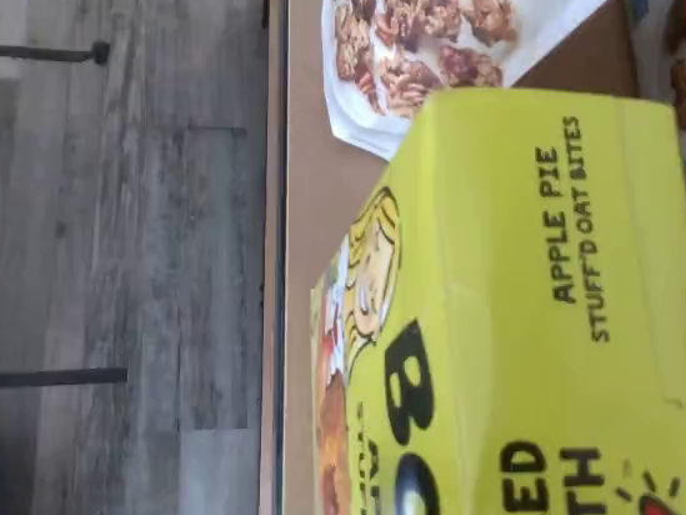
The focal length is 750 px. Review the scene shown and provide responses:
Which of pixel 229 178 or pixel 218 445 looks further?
pixel 229 178

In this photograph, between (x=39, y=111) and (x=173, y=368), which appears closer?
(x=173, y=368)

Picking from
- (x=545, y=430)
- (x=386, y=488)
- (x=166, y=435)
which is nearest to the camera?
(x=545, y=430)

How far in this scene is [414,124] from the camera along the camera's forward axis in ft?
0.478

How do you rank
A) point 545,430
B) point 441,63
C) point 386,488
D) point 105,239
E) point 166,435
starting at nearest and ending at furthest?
point 545,430 → point 386,488 → point 441,63 → point 166,435 → point 105,239

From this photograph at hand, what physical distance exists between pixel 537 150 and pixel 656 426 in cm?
5.0

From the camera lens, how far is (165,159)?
1.062 m

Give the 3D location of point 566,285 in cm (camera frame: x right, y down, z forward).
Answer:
(3.7, 0.5, 12.7)

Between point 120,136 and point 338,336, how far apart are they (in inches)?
36.66

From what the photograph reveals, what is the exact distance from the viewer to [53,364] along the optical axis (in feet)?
3.150

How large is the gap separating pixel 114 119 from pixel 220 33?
0.683ft

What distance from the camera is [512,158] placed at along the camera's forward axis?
0.436 feet

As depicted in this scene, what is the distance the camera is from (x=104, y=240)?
101.6cm

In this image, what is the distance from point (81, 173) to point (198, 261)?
0.204 m

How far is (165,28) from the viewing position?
112.5 cm

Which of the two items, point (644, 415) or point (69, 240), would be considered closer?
point (644, 415)

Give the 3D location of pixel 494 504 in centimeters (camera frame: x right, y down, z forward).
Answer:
(2.3, 3.7, 11.5)

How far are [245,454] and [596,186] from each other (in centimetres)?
87.8

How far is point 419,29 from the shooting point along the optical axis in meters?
0.224

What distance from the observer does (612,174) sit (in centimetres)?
13.5

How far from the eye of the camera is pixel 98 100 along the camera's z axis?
1076mm

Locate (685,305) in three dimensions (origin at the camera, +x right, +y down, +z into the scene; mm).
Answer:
(58, 8, 129)

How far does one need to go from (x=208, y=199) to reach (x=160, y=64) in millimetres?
222
